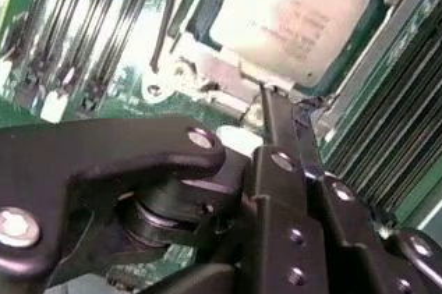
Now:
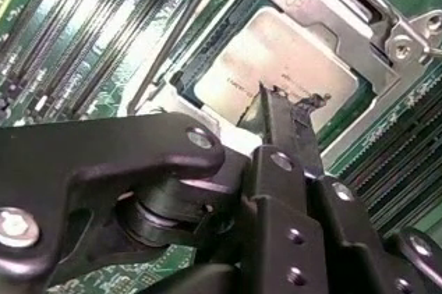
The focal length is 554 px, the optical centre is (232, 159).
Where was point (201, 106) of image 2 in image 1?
[220, 49]
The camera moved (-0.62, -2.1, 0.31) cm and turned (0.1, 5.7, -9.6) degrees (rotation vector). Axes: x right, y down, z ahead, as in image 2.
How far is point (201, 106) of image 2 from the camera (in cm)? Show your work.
Same point in image 1: (220, 49)
Lens distortion: small
Corrected for the turn = (220, 49) rotated by (-0.1, -5.7, 9.6) degrees = (183, 44)
Disparity in y = 44 - 106 = -62 px
Pixels from centre = 44 - 159 = -115 px
Depth = (focal length · move down - pixels from centre · move ahead) / disparity = (554 · (-2.1) - (-115) · 0.31) / (-62) = (-1163.4 - (-35.65)) / (-62) = -1127.75 / (-62) = 18.2 cm
